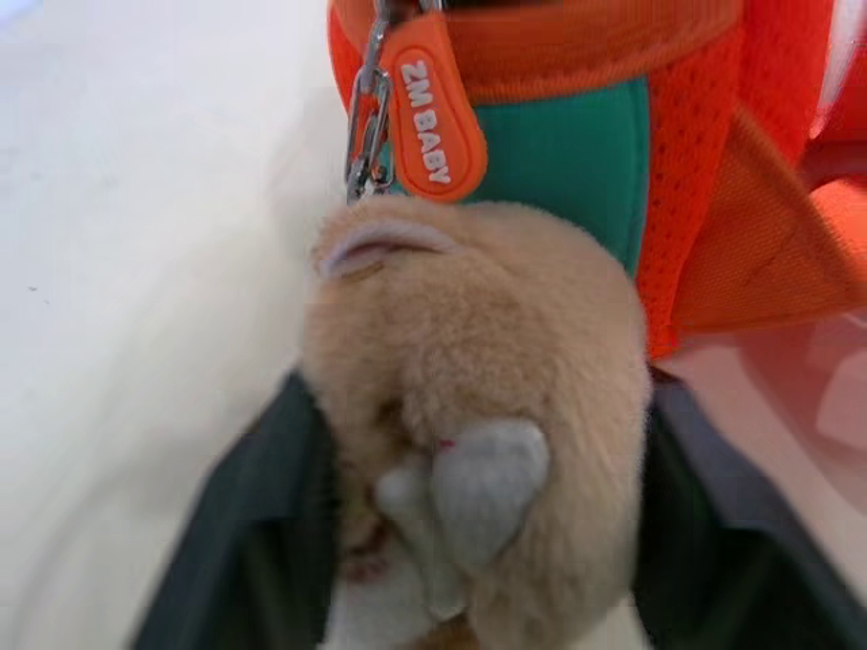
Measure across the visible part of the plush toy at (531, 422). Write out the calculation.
True size: about 4.2 cm
Edge pixels: (329, 422), (644, 422)
Size in the image = 644 - 329 = 315 px
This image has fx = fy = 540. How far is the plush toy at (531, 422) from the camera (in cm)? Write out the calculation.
Distance from the camera = focal length * true size / size in the image = 540 * 4.2 / 315 = 7.2 cm
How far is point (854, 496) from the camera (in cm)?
11.4
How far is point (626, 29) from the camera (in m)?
0.08
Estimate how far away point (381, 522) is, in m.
0.07
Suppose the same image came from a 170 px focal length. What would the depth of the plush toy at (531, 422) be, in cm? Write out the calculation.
Distance from the camera = focal length * true size / size in the image = 170 * 4.2 / 315 = 2.3 cm
